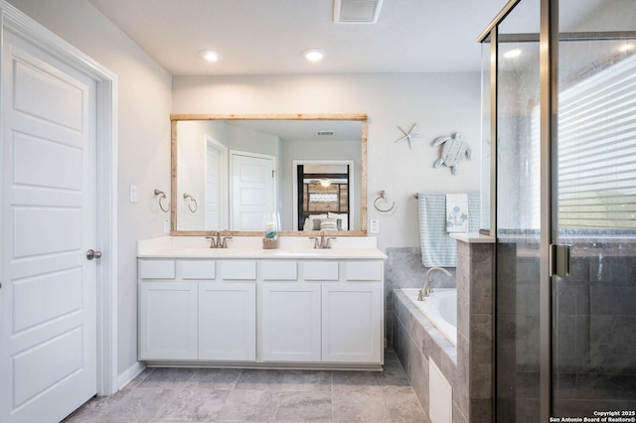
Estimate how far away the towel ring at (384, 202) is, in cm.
287.9
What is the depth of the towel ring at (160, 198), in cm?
269.1
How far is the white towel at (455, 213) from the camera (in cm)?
278.3
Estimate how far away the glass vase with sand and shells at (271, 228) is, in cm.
283.4
